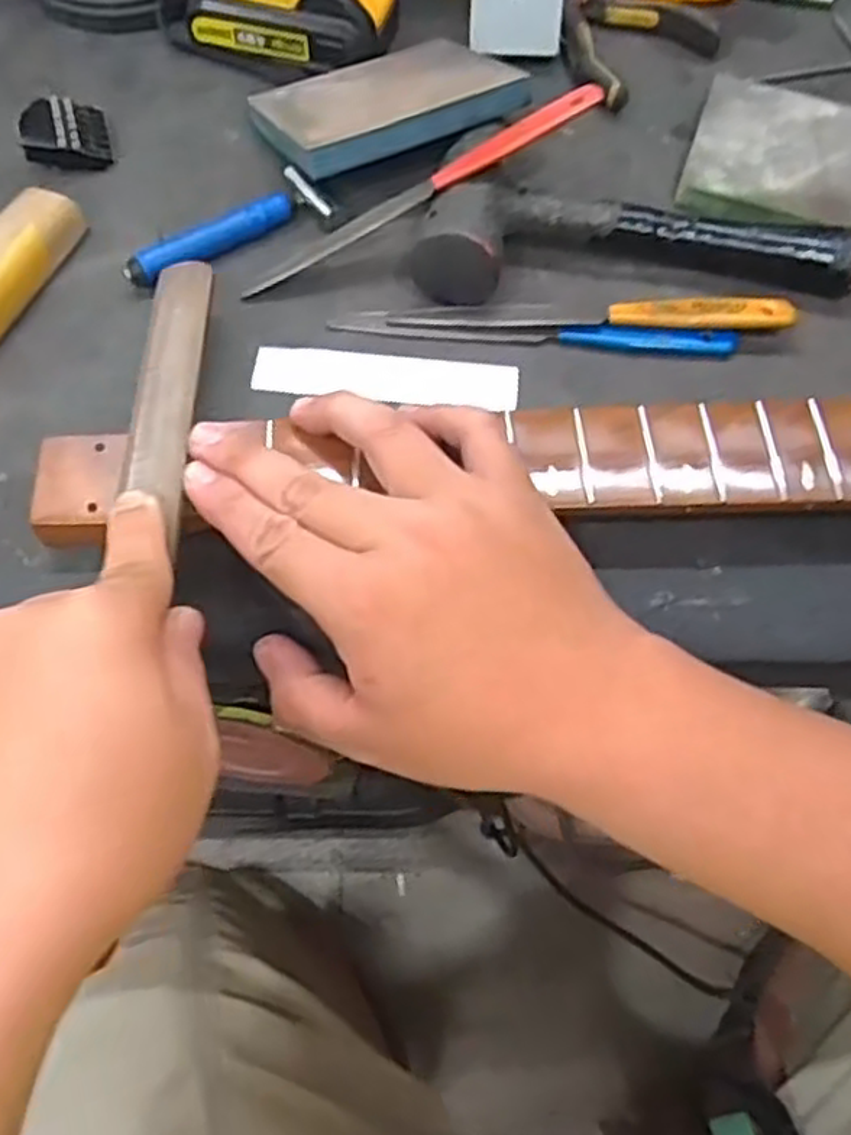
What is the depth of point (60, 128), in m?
0.453
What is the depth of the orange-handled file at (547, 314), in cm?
41.8
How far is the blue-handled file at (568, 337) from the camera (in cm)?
42.0
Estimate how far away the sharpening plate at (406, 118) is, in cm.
45.8
